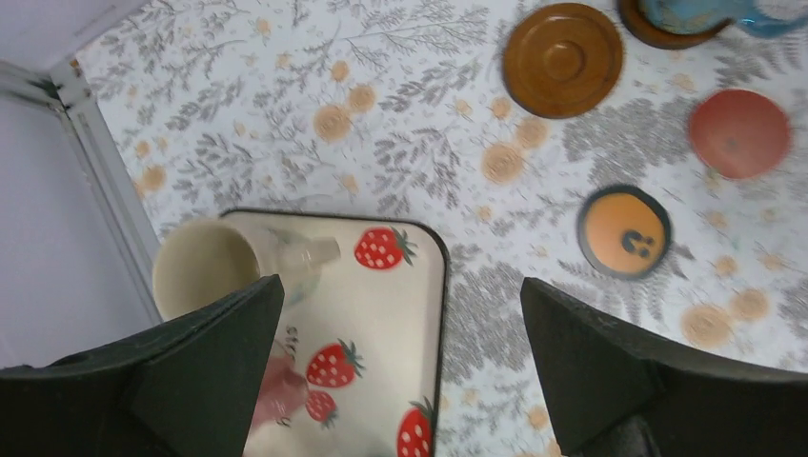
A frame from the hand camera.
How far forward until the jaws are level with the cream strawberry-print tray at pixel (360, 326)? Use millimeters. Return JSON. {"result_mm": 117}
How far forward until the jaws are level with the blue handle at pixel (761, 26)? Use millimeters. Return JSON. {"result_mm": 259}
